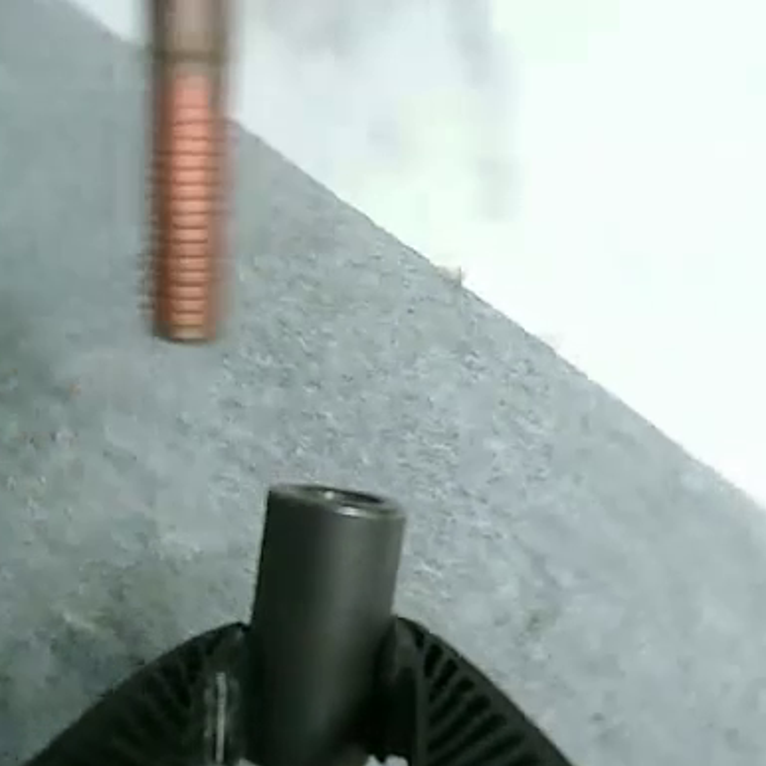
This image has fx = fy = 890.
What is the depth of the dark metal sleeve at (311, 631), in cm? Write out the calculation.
Real size: about 1.9 cm
Edge pixels: (250, 621), (383, 643)
Apparent size = sqrt((383 - 250)^2 + (643 - 621)^2) = 135 px
Depth = focal length * real size / apparent size = 890 * 1.9 / 135 = 12.5 cm
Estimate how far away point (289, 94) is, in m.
0.52
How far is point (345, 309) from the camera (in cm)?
41.5
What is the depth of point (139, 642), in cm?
22.7
